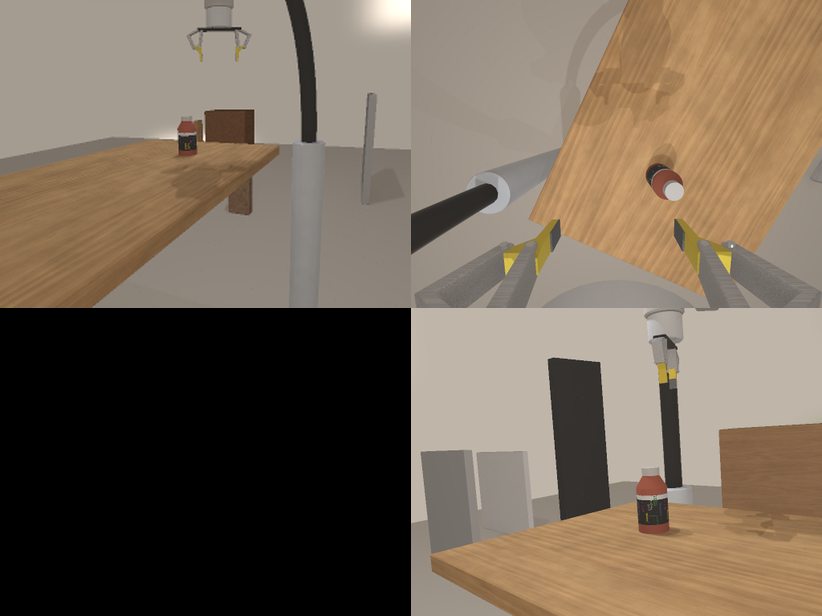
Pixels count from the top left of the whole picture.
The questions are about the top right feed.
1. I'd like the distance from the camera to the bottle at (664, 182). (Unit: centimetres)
29.5
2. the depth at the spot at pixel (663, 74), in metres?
0.362
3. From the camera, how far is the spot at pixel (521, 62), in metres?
1.032
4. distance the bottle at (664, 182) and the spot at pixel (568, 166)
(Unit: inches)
8.0
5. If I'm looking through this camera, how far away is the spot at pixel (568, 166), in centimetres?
38.2
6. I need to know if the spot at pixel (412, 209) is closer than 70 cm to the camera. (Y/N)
N
